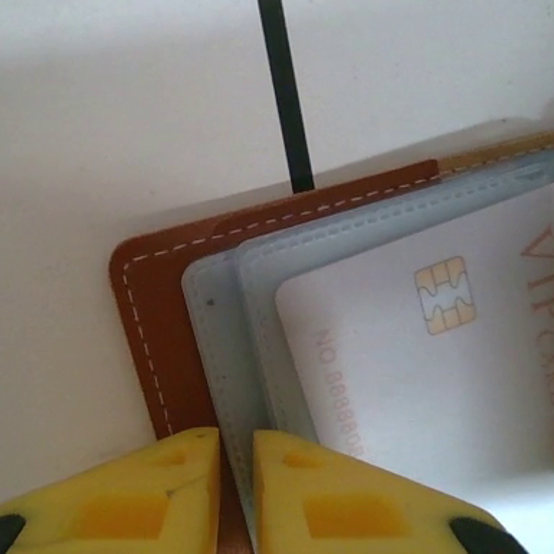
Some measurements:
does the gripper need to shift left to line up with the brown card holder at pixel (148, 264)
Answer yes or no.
yes
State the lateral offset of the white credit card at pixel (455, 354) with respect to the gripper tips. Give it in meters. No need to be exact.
0.04 meters right
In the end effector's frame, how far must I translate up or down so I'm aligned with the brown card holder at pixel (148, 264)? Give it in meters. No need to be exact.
0.03 meters up
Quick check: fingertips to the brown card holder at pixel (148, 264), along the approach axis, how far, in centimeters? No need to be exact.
1 centimeter
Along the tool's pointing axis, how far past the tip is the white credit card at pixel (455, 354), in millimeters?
6 millimeters
